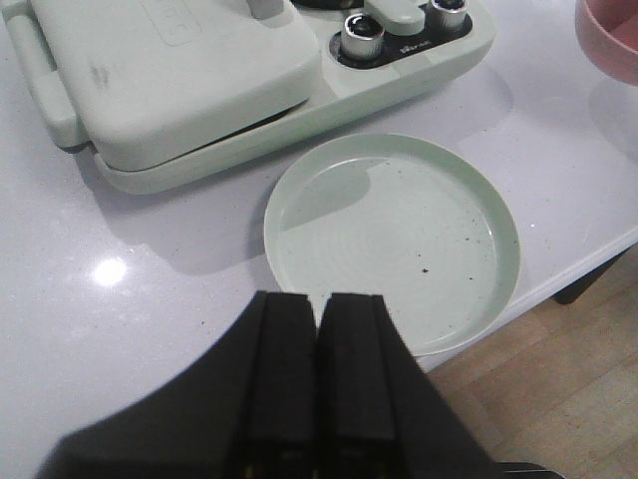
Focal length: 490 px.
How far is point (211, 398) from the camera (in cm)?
7.4
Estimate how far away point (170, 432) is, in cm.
6.6
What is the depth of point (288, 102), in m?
0.341
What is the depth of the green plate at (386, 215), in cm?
34.9
